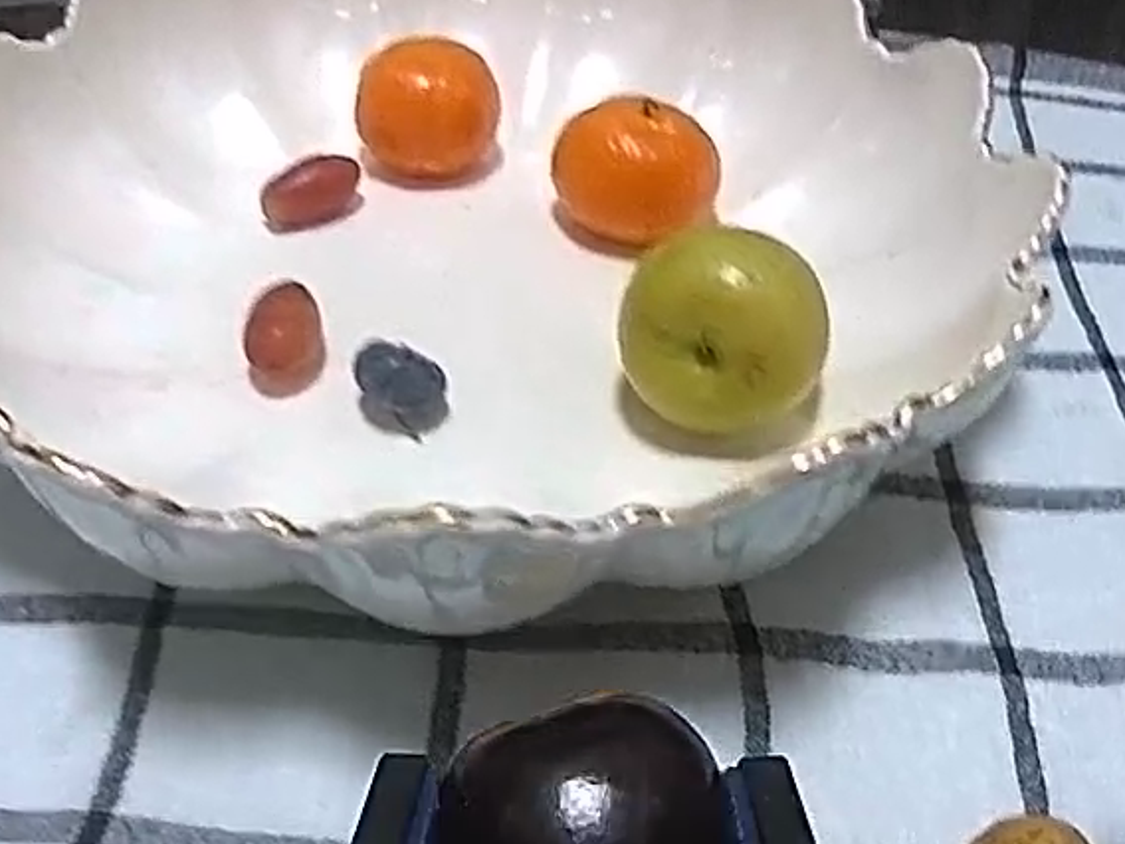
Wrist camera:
In a NumPy image array indexed as img[row, col] with row 0 at the top, is the row index of the dark round fruit seen at x=577, y=831 smaller than that of the blueberry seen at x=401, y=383?
a) yes
b) no
Answer: b
If a tool sweeps the blueberry rightward in the camera image, does the blueberry get closer to the dark round fruit seen at x=577, y=831?
a) no
b) yes
Answer: b
Shove the blueberry toward the dark round fruit seen at x=577, y=831: does it go left or right in this picture?
a) right
b) left
Answer: a
If you ran a tape measure from the lens to each object, which of the blueberry or the dark round fruit seen at x=577, y=831 would give the larger reading?
a) the dark round fruit
b) the blueberry
Answer: b
